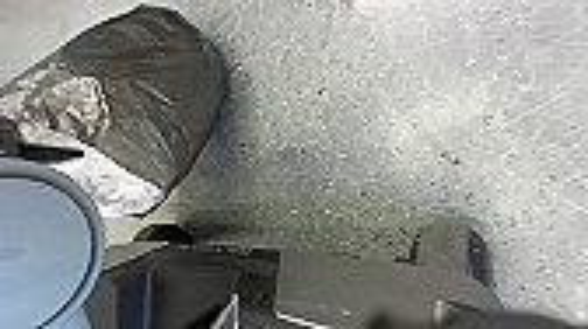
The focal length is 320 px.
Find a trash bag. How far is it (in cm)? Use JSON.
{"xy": [117, 99], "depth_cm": 41.2}
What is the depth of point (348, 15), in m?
0.48
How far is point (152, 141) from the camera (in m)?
0.43
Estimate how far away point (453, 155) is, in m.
0.42
